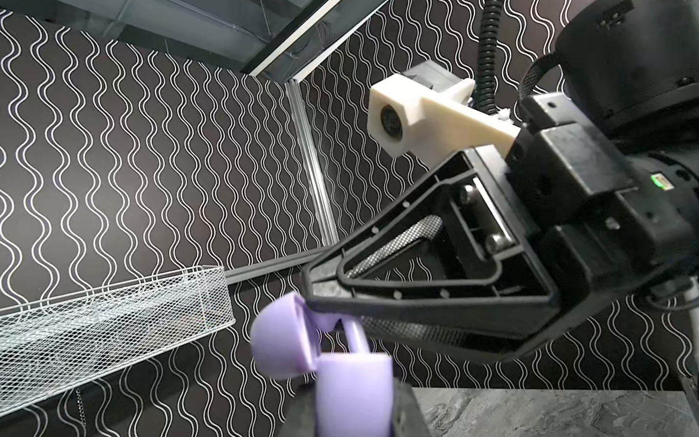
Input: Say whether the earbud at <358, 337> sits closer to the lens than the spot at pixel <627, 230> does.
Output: no
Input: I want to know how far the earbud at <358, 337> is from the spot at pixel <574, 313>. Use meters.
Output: 0.068 meters
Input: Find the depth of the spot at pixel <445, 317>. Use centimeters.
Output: Somewhere near 10.7 centimeters.
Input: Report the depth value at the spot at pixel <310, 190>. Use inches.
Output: Estimated at 42.9 inches.
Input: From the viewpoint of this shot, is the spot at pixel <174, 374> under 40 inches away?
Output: yes
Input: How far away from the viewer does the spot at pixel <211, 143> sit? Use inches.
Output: About 34.1 inches.
